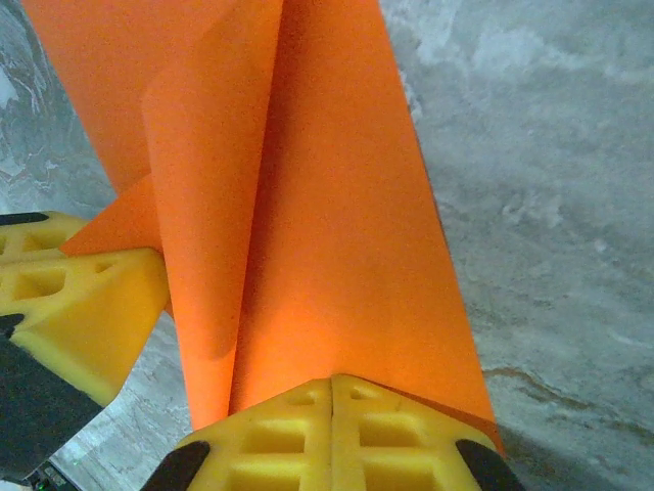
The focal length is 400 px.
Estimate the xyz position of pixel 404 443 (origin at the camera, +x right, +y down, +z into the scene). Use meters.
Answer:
(0.014, 0.036, 0.072)

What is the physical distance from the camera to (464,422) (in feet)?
0.24

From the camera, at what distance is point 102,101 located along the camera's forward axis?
11.2 centimetres

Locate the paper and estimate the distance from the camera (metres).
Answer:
(337, 235), 0.076 metres

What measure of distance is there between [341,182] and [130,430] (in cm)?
20.2

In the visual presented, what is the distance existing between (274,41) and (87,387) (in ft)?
0.30

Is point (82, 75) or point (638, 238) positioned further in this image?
point (82, 75)

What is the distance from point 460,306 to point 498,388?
16mm

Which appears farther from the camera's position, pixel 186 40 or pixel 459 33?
pixel 186 40

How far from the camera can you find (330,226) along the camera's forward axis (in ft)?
0.25

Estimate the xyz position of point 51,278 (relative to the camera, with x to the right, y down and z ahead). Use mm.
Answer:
(-70, 8, 101)

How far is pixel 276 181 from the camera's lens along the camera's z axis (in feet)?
0.26

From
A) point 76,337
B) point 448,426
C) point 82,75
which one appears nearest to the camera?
point 448,426

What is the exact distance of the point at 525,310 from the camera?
0.06 metres

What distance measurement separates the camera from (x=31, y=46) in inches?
5.04

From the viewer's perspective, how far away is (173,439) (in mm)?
173

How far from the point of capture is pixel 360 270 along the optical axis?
76 mm

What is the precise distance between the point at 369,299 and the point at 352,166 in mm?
26
